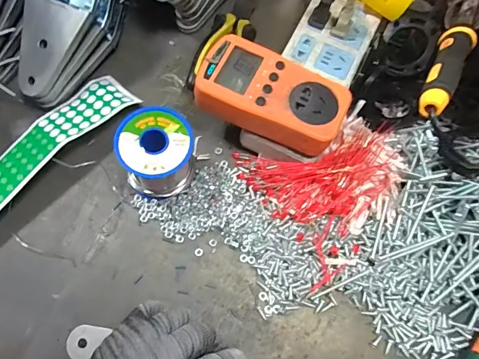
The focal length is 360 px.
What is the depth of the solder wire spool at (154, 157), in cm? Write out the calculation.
Edge pixels: (155, 106), (155, 198)
Real size ~ 8.5 cm
Size in the image = 198 - 106 = 92 px
Depth = focal length * real size / size in the image = 360 * 8.5 / 92 = 33.3 cm
